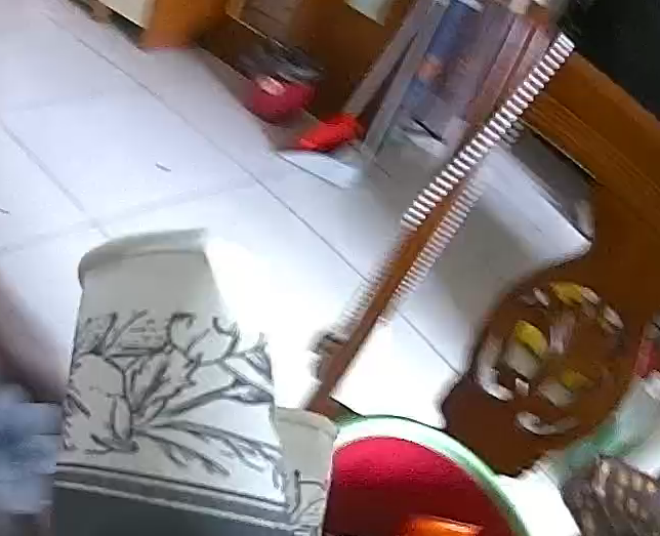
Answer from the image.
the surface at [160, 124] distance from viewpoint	1.97 m
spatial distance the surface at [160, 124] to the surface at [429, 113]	1.19 m
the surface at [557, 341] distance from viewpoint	0.59 m
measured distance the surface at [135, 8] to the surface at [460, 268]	1.57 m
